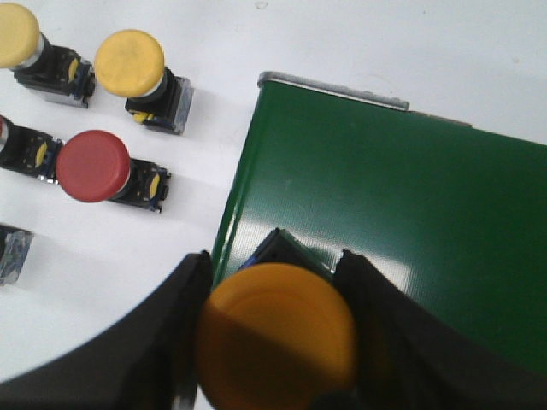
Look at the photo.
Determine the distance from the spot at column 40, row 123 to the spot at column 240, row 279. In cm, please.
26.9 centimeters.
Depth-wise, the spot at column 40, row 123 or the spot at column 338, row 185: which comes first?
The spot at column 338, row 185.
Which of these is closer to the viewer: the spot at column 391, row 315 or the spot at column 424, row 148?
The spot at column 391, row 315.
